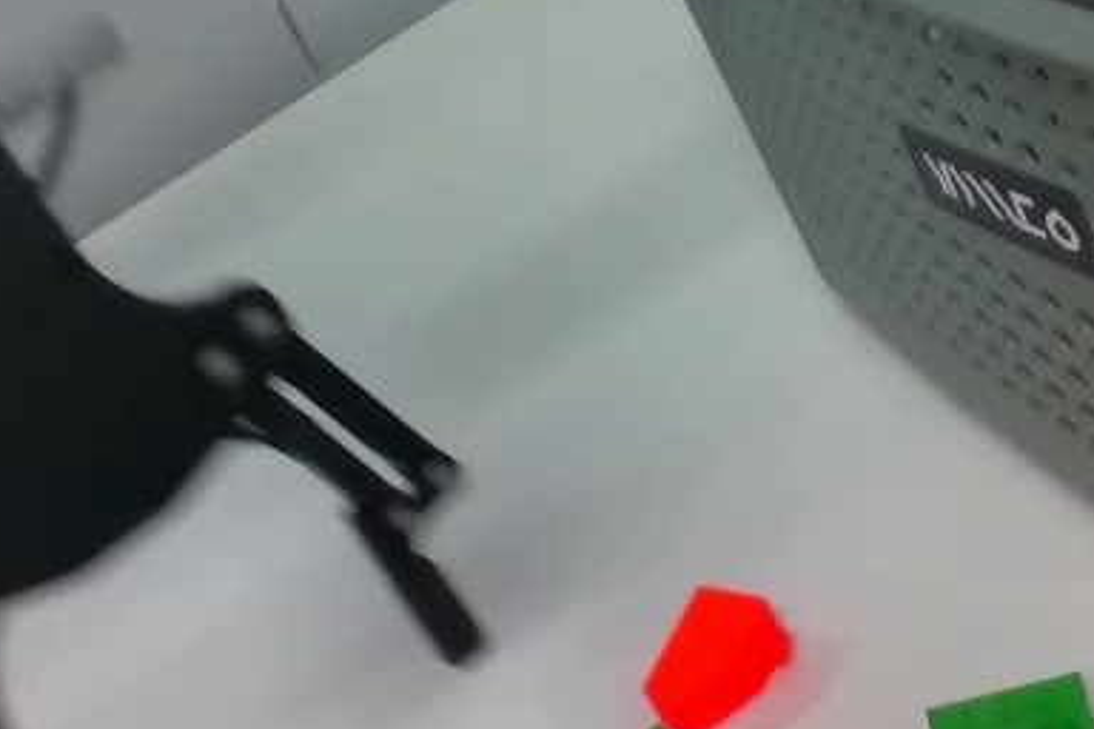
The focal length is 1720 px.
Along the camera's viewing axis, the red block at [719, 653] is 40.0 cm out.
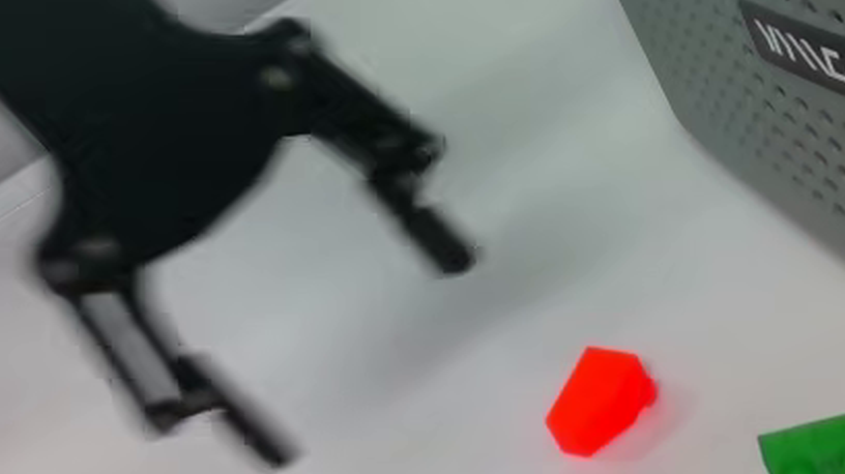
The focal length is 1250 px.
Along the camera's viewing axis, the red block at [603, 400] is 39.0 cm out.
